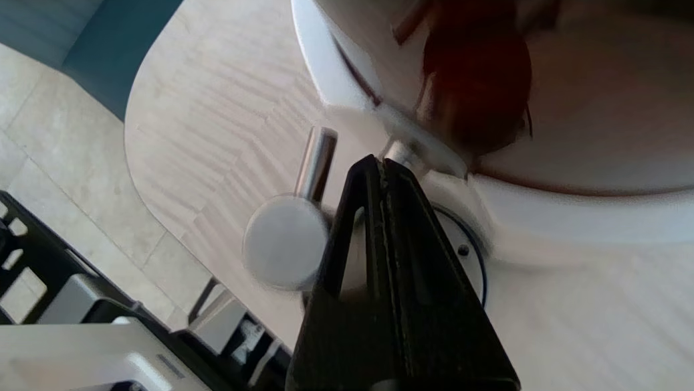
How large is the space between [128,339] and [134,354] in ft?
0.077

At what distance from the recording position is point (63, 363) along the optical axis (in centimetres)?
35.9

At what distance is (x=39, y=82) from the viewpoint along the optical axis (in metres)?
1.718

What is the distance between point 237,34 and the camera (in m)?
0.466

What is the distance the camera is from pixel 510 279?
34.6cm

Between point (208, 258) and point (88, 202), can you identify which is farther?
point (88, 202)

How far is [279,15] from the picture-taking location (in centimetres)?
45.5

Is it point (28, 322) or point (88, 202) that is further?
point (88, 202)

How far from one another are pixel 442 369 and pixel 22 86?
7.288 ft

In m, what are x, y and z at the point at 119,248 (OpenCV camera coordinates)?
(-0.776, 0.181, 1.449)

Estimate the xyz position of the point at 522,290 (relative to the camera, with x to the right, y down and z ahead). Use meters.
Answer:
(0.138, 0.075, 0.342)

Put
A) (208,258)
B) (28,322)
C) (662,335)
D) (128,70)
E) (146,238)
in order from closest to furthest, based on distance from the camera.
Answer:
(662,335), (208,258), (28,322), (128,70), (146,238)

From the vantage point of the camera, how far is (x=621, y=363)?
31.6 cm

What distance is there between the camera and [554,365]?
32.8cm

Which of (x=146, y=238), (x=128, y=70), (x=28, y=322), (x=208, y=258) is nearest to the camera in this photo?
(x=208, y=258)

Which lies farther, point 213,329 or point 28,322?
point 213,329

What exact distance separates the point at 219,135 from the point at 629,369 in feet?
1.347

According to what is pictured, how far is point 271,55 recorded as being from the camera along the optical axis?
449 millimetres

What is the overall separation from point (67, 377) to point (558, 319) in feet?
1.318

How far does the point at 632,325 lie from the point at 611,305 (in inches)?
0.73

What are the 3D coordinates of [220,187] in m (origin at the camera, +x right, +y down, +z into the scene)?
(-0.129, -0.008, 0.439)

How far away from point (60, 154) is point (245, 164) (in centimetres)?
154.2

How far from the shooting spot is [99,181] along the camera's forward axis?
59.91 inches
